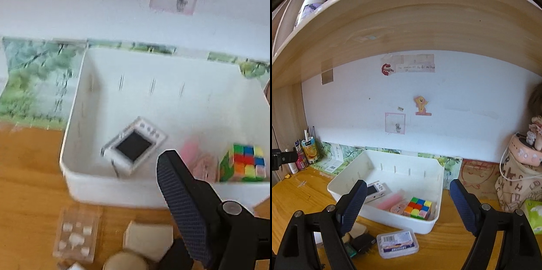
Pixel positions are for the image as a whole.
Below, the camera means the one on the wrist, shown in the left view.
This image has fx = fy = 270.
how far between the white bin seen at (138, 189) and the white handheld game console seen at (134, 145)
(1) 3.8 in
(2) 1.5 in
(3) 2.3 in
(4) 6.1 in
1
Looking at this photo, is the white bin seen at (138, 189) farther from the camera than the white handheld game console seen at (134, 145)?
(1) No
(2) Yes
1
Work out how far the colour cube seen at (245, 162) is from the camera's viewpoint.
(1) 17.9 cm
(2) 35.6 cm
2
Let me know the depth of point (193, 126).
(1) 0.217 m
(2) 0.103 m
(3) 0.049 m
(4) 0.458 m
4
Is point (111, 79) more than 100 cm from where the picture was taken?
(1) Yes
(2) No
2
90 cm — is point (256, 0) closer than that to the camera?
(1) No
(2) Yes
2
